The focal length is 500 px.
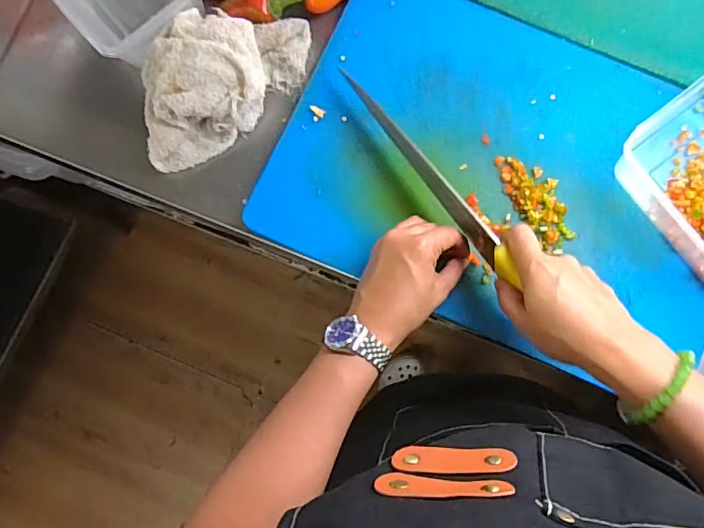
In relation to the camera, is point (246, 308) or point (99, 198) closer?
point (99, 198)

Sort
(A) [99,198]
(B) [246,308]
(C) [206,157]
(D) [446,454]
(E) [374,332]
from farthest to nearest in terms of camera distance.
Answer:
(B) [246,308] > (A) [99,198] > (C) [206,157] > (E) [374,332] > (D) [446,454]

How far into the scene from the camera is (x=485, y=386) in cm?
59.9

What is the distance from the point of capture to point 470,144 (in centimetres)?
48.7

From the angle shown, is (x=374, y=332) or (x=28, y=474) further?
(x=28, y=474)

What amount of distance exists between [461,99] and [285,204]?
0.20 m

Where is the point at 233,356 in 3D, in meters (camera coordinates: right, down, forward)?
(-0.322, 0.259, 1.434)

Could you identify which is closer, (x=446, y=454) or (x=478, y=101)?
(x=446, y=454)

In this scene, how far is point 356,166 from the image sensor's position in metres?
0.50

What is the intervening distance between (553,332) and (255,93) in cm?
35.8

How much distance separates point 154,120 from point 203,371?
1.02m

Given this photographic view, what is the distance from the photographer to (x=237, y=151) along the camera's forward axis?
533 mm

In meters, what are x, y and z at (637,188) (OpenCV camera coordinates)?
(0.272, -0.072, 0.454)

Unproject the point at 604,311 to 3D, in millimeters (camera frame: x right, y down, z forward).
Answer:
(177, 34, 334)

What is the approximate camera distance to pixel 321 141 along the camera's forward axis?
1.656 feet

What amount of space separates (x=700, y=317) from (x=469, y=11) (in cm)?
37.0

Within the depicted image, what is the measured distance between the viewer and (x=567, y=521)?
0.19m

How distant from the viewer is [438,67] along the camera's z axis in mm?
498

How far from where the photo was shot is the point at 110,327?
53.70 inches

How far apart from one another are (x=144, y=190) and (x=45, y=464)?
1122 mm

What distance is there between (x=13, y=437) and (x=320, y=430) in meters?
1.24

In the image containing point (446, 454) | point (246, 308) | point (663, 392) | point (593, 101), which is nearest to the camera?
point (446, 454)

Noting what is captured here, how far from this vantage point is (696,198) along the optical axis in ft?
1.43
